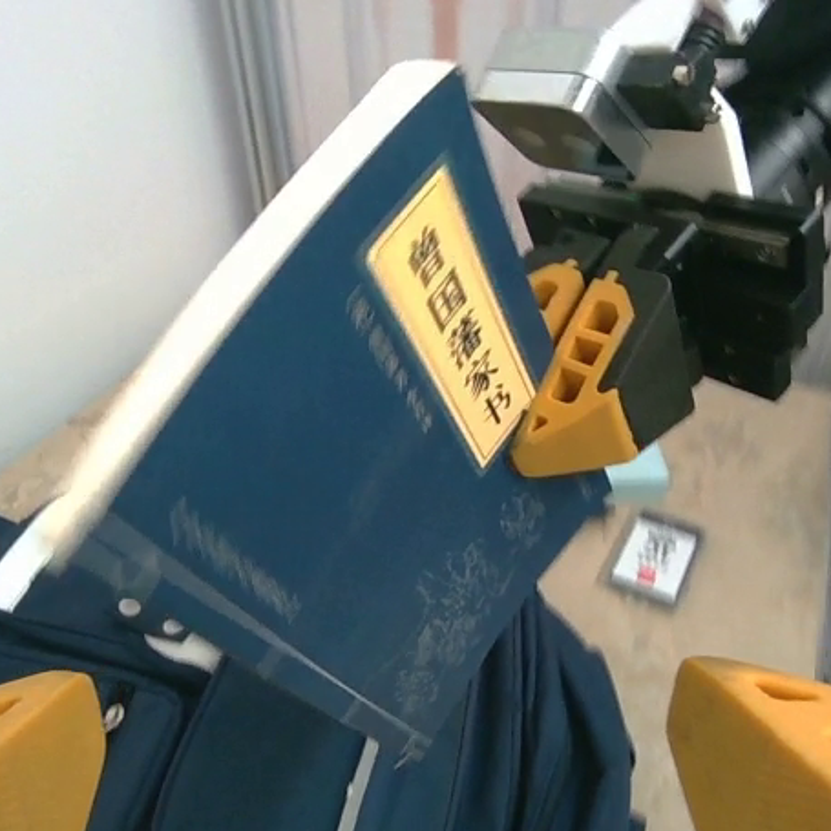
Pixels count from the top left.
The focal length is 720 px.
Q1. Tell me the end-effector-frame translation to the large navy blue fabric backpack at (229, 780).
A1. 77 millimetres left; 243 millimetres down; 178 millimetres forward

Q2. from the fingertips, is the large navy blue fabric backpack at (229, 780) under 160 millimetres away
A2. No

